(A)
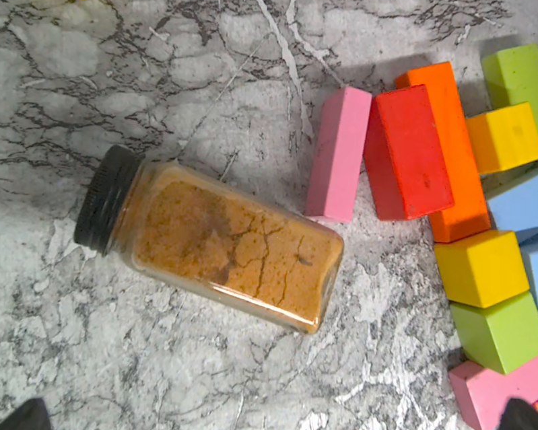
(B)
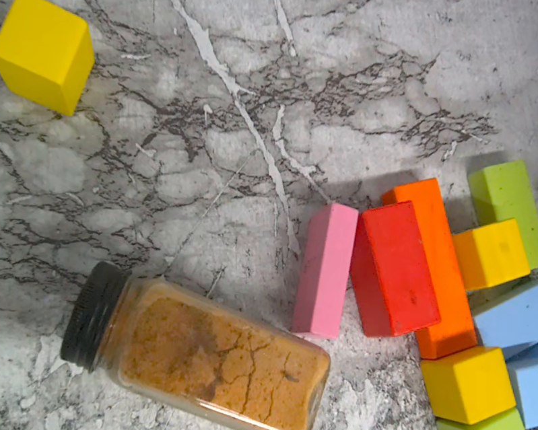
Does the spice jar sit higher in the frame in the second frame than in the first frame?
no
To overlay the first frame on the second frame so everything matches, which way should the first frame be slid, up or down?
down
